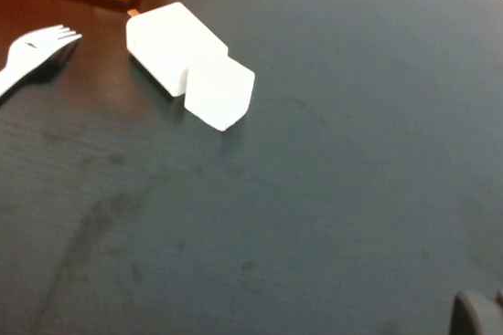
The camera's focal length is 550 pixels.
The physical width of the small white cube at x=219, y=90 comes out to 2 inches.
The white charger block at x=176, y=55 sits 14 inches from the camera.
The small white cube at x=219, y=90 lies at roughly 13 inches from the camera.
